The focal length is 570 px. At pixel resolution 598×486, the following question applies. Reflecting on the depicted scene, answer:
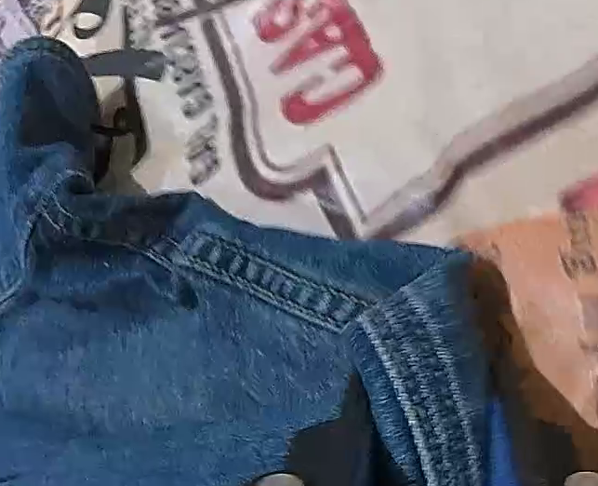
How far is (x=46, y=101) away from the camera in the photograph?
20.3 cm

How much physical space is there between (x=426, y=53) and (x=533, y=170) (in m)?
0.059

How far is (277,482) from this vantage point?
81 millimetres

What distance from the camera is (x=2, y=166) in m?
0.208

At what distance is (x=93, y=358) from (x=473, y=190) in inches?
5.74

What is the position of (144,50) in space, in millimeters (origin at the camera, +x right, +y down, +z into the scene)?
(-74, -85, 245)

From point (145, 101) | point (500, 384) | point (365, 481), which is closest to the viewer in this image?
point (365, 481)

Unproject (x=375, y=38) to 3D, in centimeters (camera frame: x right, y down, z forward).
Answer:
(2.5, -7.1, 18.9)

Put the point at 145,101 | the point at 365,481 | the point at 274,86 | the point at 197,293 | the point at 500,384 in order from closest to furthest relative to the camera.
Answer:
1. the point at 365,481
2. the point at 500,384
3. the point at 197,293
4. the point at 274,86
5. the point at 145,101

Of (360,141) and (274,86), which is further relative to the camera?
(274,86)

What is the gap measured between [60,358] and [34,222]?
0.181 ft

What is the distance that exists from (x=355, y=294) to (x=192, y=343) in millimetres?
62

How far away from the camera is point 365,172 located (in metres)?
0.171

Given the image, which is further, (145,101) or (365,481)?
(145,101)

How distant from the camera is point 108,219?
0.610ft

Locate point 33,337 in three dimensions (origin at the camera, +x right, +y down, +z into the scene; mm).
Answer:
(-113, 39, 220)

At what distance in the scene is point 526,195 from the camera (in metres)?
0.137

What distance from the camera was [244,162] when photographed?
0.650 feet

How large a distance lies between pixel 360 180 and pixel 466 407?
0.288ft

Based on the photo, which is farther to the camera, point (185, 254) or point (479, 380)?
point (185, 254)

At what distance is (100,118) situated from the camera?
0.242 metres

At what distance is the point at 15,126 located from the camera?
20.1cm
